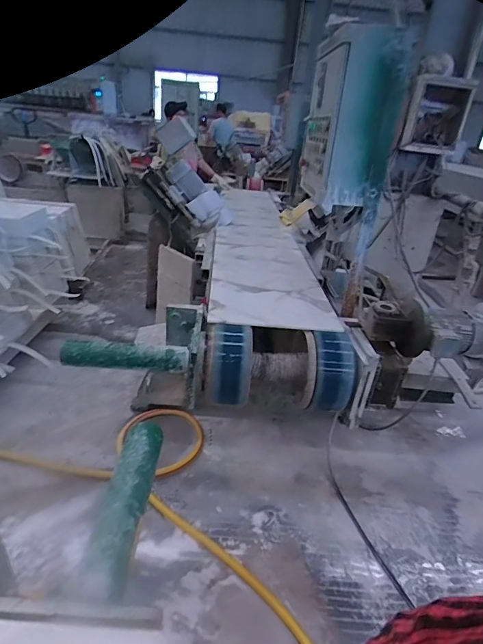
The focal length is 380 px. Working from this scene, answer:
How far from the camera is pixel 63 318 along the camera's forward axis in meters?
2.43

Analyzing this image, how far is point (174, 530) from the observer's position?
1381 millimetres

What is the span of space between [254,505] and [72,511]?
26.91 inches

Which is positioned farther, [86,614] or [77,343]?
[77,343]

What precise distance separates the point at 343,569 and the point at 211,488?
559 millimetres

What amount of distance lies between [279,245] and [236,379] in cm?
109.1

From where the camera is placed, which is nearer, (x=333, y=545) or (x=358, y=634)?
(x=358, y=634)

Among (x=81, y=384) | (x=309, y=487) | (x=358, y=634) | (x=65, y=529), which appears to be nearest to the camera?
(x=358, y=634)

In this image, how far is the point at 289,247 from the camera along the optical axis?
203.4 centimetres

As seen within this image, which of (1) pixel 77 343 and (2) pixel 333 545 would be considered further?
(2) pixel 333 545

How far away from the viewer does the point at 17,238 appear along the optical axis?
1.93 metres

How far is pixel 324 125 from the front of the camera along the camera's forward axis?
118.3 centimetres

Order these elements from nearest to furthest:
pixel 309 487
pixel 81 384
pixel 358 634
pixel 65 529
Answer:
1. pixel 358 634
2. pixel 65 529
3. pixel 309 487
4. pixel 81 384

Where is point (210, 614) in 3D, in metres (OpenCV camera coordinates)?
(-0.093, 0.880, 1.147)

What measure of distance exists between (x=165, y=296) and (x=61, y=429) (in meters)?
0.83

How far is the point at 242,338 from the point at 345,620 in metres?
0.93

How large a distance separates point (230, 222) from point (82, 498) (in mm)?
1622

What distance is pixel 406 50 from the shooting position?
104.6 cm

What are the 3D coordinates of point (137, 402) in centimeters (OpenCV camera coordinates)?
(-50.7, 39.3, 186.6)

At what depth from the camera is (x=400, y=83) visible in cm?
109.0

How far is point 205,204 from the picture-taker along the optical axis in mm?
2239

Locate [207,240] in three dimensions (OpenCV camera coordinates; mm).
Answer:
(-187, -451, 2105)

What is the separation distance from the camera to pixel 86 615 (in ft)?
1.70
